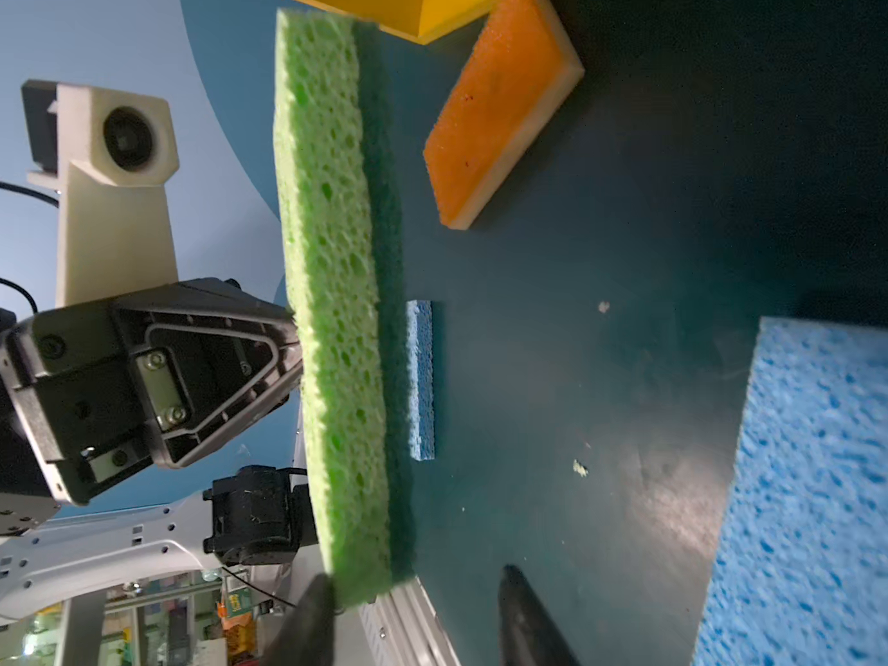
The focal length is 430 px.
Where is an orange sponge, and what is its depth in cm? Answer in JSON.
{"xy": [522, 72], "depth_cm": 22.7}
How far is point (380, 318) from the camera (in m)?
0.088
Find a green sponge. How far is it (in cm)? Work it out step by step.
Position in the image: (334, 153)
Opposite edges: (294, 309), (405, 299)
Apparent size = √((405 − 294)² + (309 − 299)²) = 111 px
True size ≈ 2.2 cm
Distance = focal length × true size / apparent size = 430 × 2.2 / 111 = 8.5 cm
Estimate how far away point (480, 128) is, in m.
0.259
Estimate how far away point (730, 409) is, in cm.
15.5
